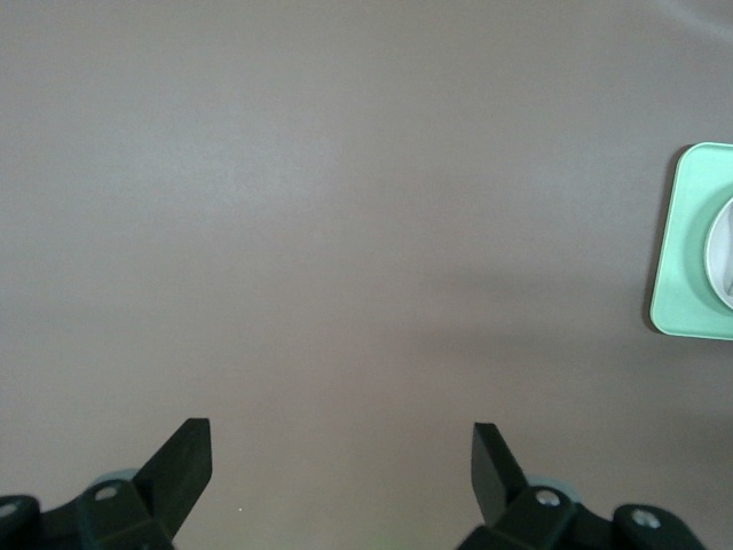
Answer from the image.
> Is the separation between the tray at column 690, row 245 and the camera under 100 centimetres? True or false?
True.
> Where along the depth axis is the spot at pixel column 76, row 238, counting from the camera? Round it. Don't use digits.
Sixty-one centimetres.
> Looking at this photo, what's the depth of the spot at pixel column 557, row 369? Round it. Don't use digits.
Sixty-four centimetres.
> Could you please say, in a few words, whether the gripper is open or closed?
It is open.
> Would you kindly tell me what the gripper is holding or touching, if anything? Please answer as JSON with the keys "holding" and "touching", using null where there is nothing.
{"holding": null, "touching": null}
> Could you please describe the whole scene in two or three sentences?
The view looks onto a mostly bare, smooth grey-beige surface with soft reflections of light. At the right edge, part of a mint-green tray-like object with rounded corners is visible, with a round white item on it, both cut off by the frame. Two black gripper fingers with visible screws reach in from the bottom of the image.
